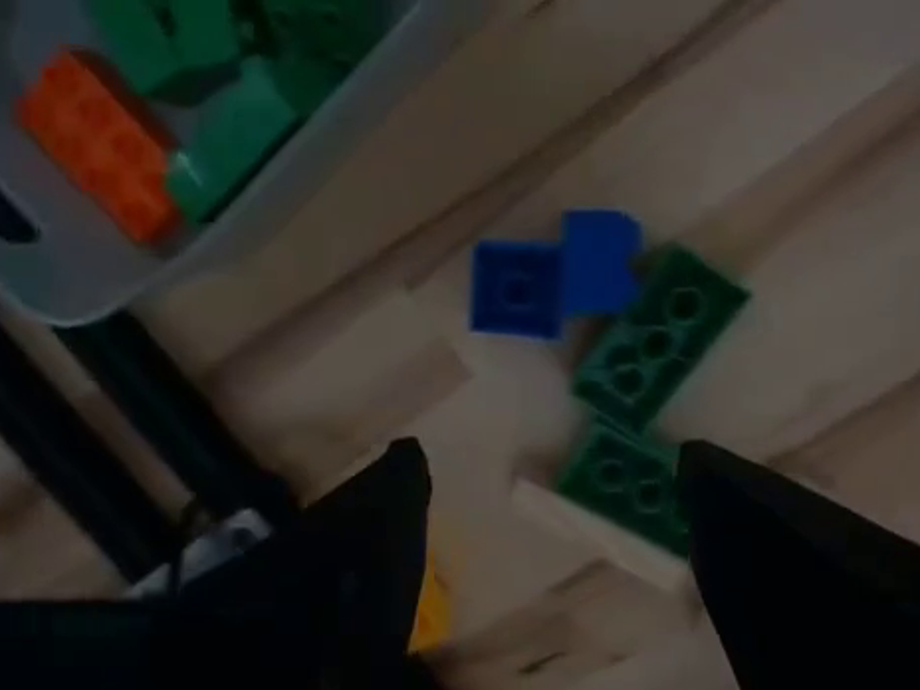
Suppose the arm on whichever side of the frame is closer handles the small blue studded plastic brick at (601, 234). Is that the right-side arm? yes
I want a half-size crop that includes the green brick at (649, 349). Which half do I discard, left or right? left
